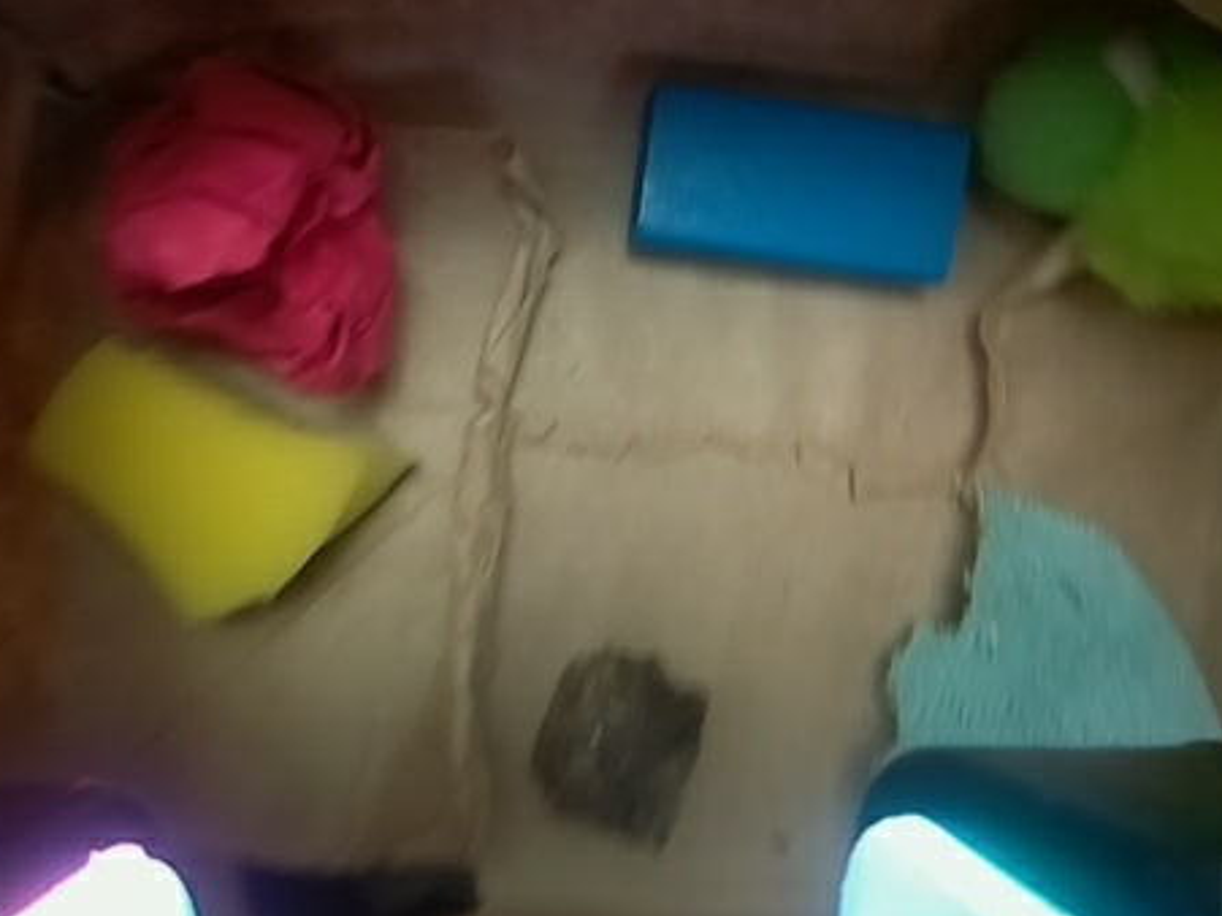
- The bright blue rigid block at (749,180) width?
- 3.1 cm.
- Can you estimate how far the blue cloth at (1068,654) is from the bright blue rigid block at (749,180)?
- 11.0 cm.
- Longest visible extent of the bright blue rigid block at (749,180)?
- 6.1 cm.
